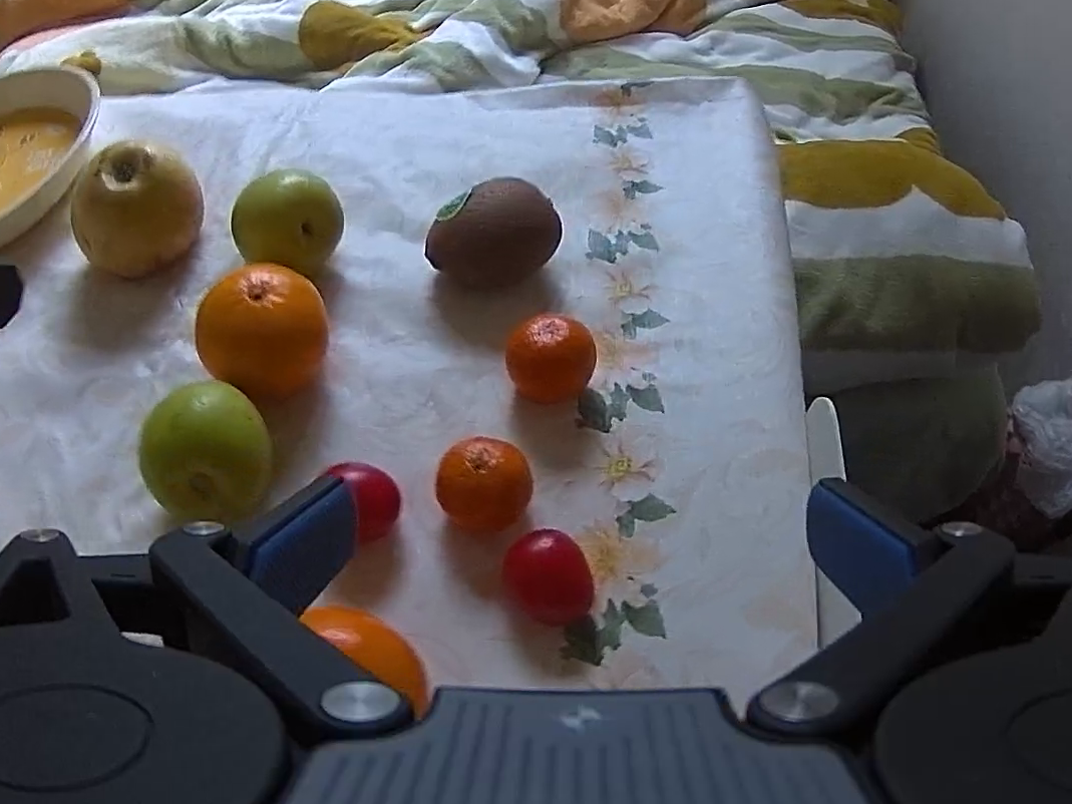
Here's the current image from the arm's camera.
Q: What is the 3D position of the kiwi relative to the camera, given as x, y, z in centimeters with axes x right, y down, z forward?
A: (-3.4, -3.3, 32.6)
